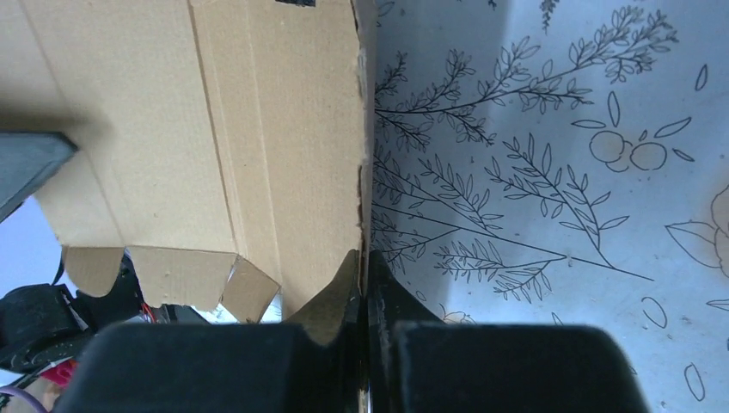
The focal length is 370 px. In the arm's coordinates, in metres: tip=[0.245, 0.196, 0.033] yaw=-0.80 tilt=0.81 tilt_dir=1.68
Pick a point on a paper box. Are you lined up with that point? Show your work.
Paper box: at (258, 129)
Spot straight below the gripper: (407, 231)
Error right in the picture ≈ -0.064 m
Error up in the picture ≈ 0.043 m
Picture right, in the arm's axes = (cos(yaw), sin(yaw)) = (cos(-0.80), sin(-0.80)) = (0.697, -0.717)
Picture up, in the arm's axes = (-sin(yaw), cos(yaw)) = (0.717, 0.697)
Move = error right × picture right + error up × picture up = -0.064 × (0.697, -0.717) + 0.043 × (0.717, 0.697) = (-0.014, 0.076) m
Goal = tip + move = (0.245, 0.196) + (-0.014, 0.076) = (0.231, 0.272) m
Distance to move = √((-0.014)² + 0.076²) = 0.077 m
Lined up (within 0.02 m)? 0.077 ≥ 0.02, so no
